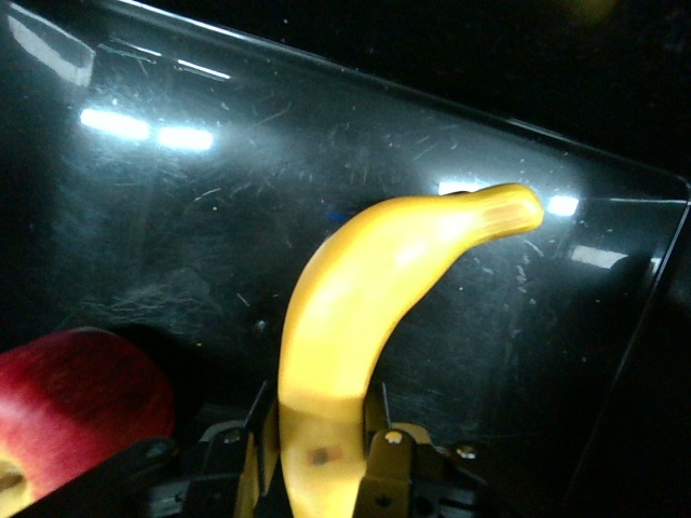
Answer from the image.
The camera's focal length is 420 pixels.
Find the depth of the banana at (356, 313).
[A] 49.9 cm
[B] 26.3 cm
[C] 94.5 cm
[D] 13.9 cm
[D] 13.9 cm
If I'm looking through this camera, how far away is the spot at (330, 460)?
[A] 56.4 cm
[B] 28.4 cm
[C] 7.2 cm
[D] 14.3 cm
[D] 14.3 cm
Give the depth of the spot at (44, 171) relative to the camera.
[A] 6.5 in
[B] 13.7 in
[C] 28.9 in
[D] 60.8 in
[A] 6.5 in
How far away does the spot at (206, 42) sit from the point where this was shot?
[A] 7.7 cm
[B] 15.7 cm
[B] 15.7 cm
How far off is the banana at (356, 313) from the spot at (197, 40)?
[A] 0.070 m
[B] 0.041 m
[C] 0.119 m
[C] 0.119 m
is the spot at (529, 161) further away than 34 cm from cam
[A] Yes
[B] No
[B] No
